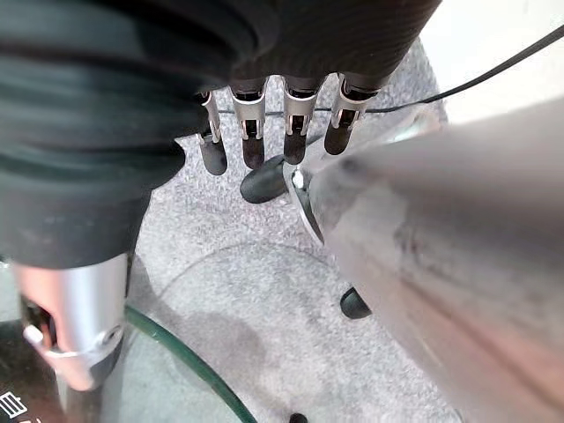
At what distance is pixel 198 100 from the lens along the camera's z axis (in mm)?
66

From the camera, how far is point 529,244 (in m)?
0.06

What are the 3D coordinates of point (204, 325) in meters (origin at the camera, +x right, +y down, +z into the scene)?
(-0.148, 0.229, 0.647)

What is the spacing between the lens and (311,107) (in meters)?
0.12

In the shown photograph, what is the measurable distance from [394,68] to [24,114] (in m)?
0.09

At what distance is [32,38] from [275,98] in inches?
21.70

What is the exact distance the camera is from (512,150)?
11.4 centimetres

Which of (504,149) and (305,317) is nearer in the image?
(504,149)

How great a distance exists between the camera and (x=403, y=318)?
8.5 cm

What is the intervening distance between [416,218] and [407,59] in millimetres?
540

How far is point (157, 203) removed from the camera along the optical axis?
22.53 inches

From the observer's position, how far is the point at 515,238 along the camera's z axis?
0.215 ft

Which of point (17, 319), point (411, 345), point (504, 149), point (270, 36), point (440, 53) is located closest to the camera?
point (270, 36)

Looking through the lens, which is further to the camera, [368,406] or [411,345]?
[368,406]

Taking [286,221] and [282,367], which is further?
[282,367]

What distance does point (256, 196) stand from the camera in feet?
1.75

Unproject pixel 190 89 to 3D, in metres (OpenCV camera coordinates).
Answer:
(-0.013, -0.023, 0.047)

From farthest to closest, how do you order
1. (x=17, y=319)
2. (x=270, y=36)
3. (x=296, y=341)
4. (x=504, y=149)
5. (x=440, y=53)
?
(x=296, y=341), (x=440, y=53), (x=17, y=319), (x=504, y=149), (x=270, y=36)

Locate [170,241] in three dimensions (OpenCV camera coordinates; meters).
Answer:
(-0.210, 0.031, 0.594)

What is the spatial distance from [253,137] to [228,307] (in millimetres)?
542

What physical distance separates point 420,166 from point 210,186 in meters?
0.48

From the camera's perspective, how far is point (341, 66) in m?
0.07
